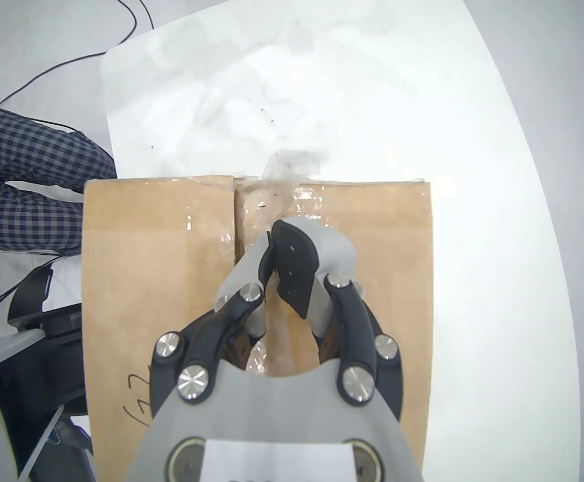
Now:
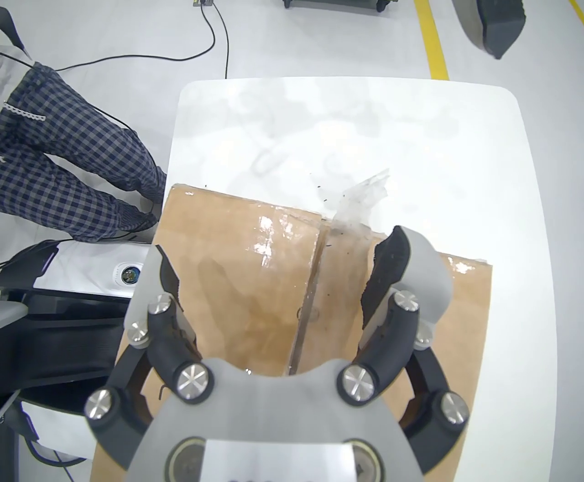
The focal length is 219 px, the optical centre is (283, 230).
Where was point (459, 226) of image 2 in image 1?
[415, 116]
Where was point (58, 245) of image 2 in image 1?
[51, 266]
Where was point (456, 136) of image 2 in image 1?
[393, 27]
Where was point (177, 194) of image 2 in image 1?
moved
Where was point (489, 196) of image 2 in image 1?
[440, 78]
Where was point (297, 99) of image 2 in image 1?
[221, 36]
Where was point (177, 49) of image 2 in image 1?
[101, 41]
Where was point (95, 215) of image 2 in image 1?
[71, 223]
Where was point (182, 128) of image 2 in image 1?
[115, 103]
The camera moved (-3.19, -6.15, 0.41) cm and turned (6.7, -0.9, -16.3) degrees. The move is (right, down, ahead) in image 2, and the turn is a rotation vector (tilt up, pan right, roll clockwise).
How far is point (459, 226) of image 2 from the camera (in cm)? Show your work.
In image 1: (415, 116)
Lens distortion: too large to triangulate
Estimated depth ≈ 31.0 cm
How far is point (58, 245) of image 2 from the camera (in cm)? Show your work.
In image 1: (51, 266)
Lens distortion: too large to triangulate
Estimated depth ≈ 59.8 cm
